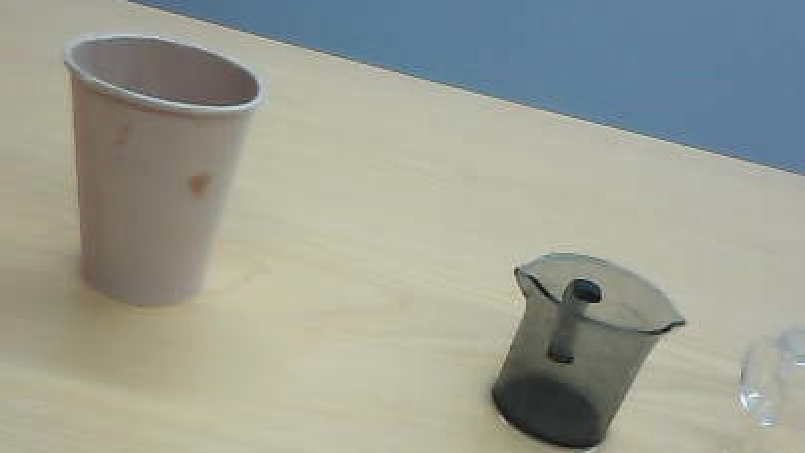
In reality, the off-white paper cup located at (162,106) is 6.0 centimeters wide.
